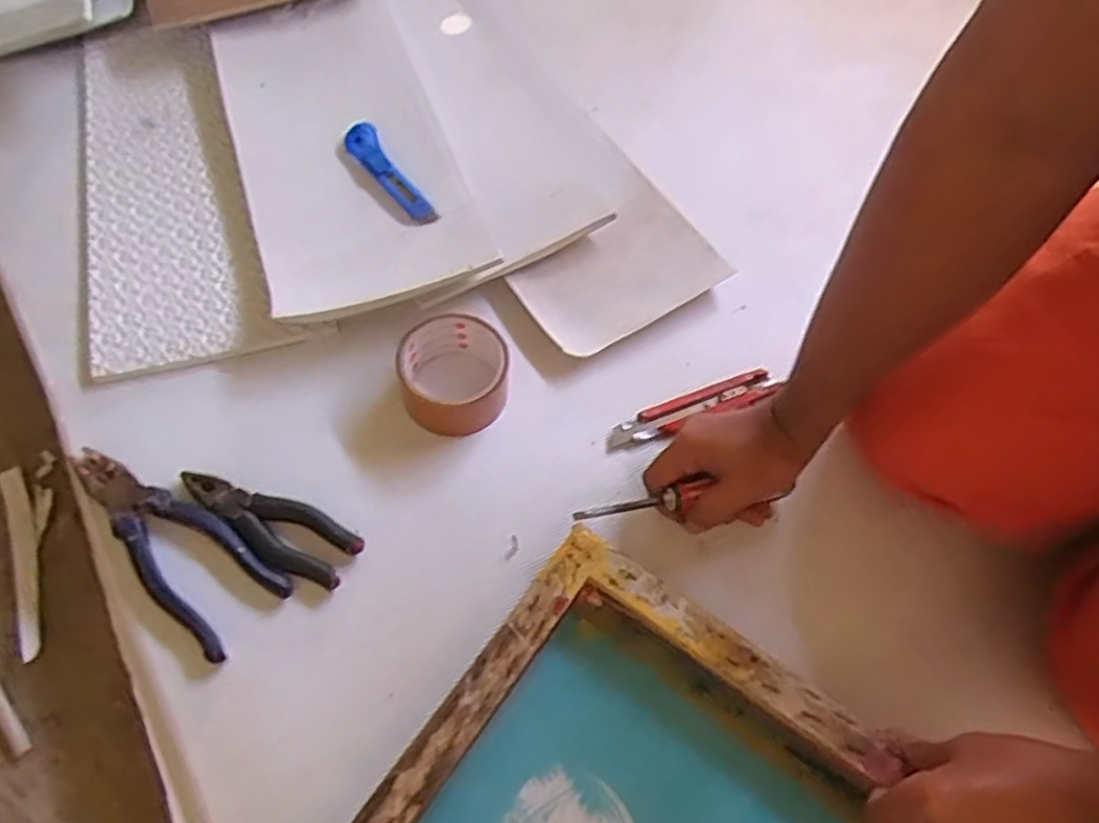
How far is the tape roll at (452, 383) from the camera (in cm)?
60.9
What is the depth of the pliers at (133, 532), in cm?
53.7
